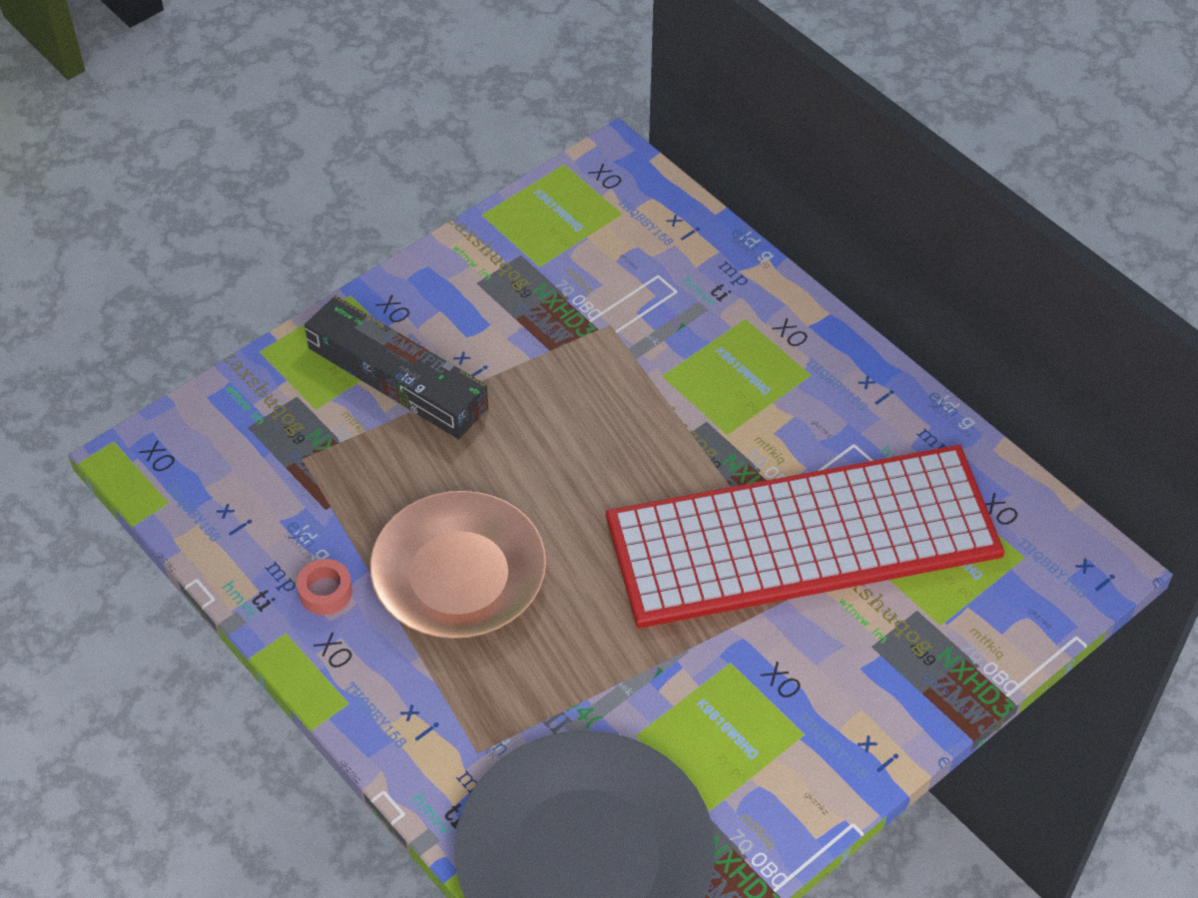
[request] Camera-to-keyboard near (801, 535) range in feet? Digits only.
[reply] 6.4
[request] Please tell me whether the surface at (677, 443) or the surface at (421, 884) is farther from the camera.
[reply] surface at (421, 884)
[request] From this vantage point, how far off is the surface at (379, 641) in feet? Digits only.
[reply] 6.3
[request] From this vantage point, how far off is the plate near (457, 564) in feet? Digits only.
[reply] 6.4
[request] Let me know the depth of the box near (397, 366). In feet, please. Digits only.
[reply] 6.7
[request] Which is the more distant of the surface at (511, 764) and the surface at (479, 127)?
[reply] surface at (479, 127)
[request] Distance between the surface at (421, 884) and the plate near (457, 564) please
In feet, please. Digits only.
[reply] 2.8
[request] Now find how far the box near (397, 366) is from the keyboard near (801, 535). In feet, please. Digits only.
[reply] 1.4
